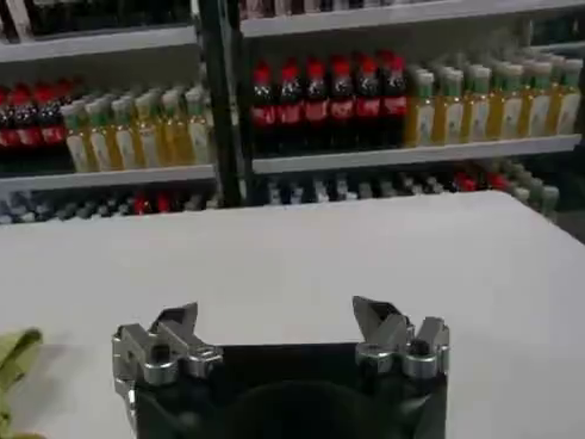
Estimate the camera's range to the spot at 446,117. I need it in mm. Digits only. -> 1089
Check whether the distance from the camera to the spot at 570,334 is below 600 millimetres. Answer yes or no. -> Yes
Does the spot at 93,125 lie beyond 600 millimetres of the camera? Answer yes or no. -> Yes
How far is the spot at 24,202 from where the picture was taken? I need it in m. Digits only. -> 1.333
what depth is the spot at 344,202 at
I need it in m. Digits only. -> 0.644
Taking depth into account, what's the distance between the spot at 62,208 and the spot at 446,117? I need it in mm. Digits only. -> 1238
